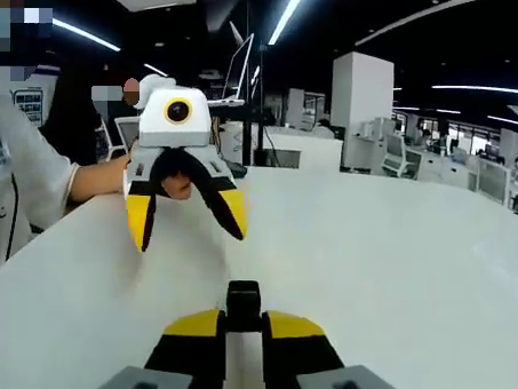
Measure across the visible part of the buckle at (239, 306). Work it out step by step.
Real span: about 2.0 cm
Opposite edges: (226, 306), (261, 306)
Span in pixels = 261 - 226 = 35 px
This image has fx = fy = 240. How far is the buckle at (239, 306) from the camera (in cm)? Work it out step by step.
Depth = focal length * real span / span in pixels = 240 * 2.0 / 35 = 13.7 cm
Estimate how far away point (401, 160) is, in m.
2.614
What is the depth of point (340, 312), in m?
0.161
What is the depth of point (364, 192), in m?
0.480
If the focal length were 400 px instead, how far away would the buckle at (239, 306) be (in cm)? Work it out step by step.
Depth = focal length * real span / span in pixels = 400 * 2.0 / 35 = 22.9 cm
